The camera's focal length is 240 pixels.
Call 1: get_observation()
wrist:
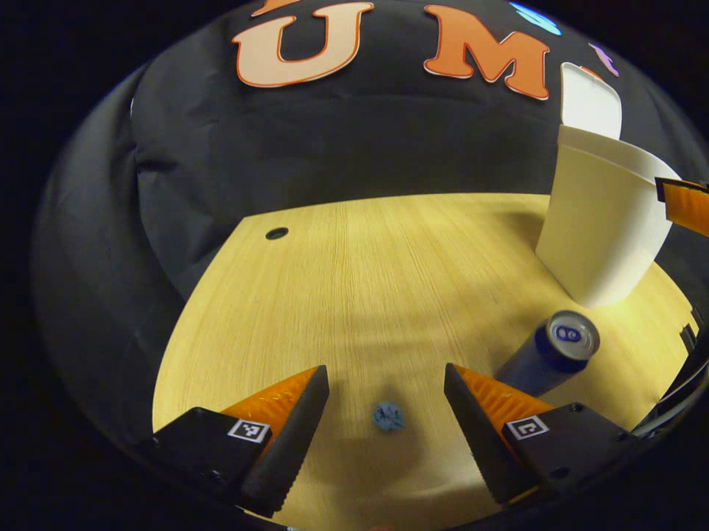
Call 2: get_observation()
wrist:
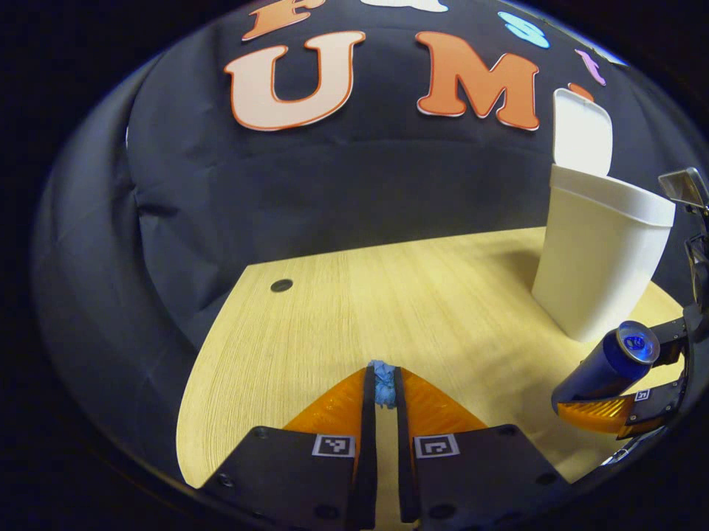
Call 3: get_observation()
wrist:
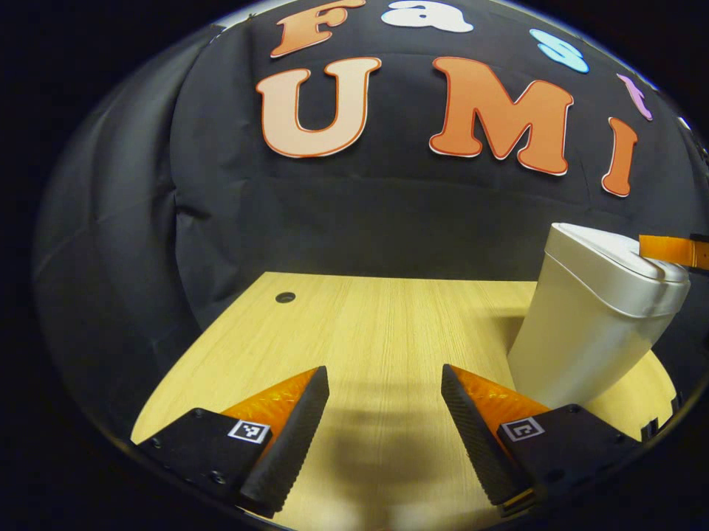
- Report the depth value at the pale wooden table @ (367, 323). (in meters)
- 0.539 meters
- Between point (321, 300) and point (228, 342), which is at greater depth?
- point (321, 300)
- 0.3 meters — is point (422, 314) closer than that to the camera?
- no
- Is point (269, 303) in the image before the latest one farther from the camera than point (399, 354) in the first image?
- yes
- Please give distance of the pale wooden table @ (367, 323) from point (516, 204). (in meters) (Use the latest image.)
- 0.491 meters
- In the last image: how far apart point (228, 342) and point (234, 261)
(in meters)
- 0.273 meters
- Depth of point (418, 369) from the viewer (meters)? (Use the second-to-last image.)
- 0.318 meters
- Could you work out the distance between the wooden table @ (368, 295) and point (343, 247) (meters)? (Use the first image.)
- 0.133 meters
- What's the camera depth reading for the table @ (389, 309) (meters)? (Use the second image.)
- 0.445 meters
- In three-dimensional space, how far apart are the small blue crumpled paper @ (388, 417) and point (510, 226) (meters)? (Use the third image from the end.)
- 0.452 meters
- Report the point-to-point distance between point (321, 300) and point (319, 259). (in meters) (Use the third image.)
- 0.127 meters
